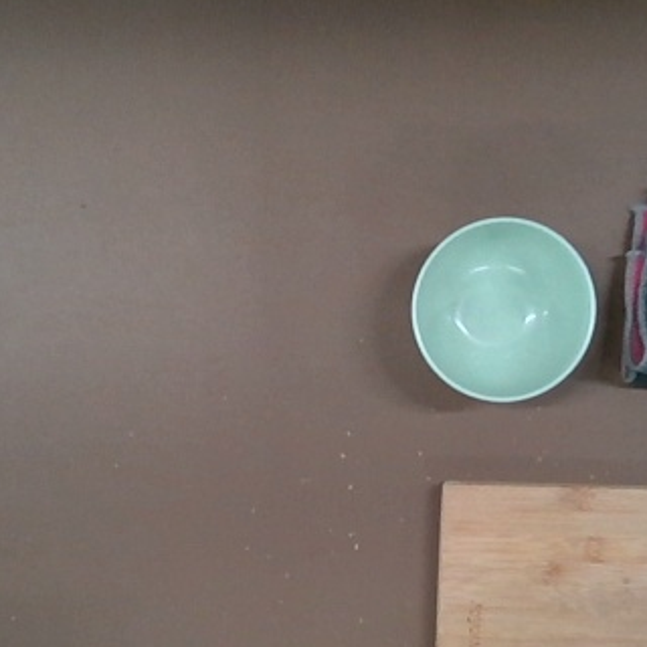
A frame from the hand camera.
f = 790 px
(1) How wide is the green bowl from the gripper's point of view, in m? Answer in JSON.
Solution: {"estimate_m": 0.119}
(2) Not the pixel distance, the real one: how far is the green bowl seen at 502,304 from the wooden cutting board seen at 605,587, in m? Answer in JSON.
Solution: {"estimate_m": 0.217}
